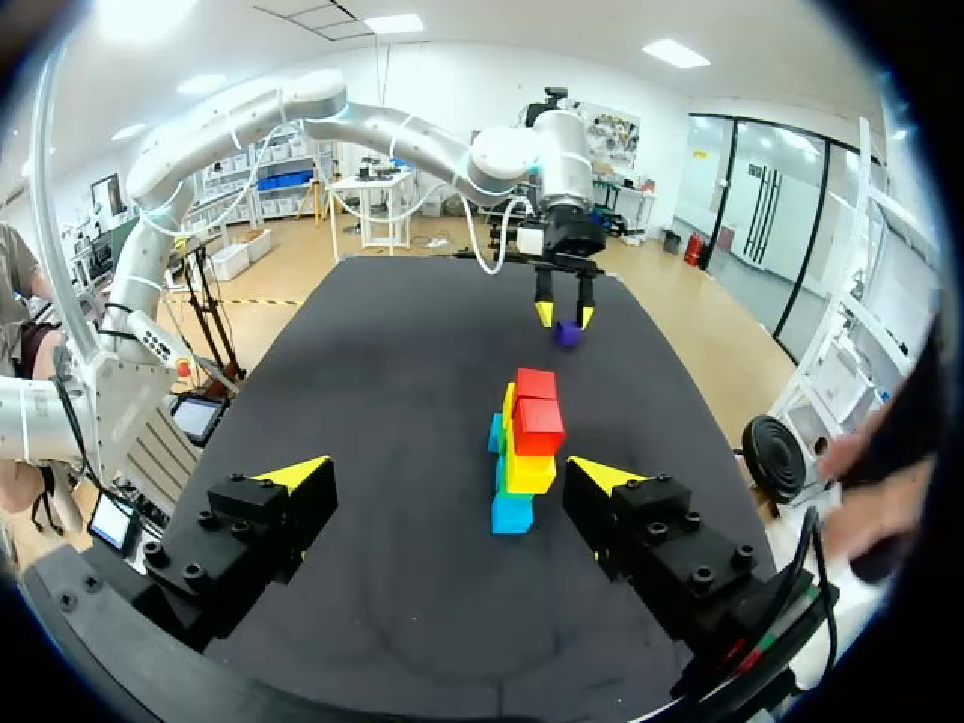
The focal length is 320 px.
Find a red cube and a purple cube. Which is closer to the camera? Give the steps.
Red cube: at (536, 420), depth ~ 20.7 cm
Purple cube: at (567, 335), depth ~ 46.9 cm
Comparison: 20.7 < 46.9
Answer: red cube
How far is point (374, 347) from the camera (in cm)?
44.8
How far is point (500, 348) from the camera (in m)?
0.464
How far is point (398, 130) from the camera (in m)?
0.392
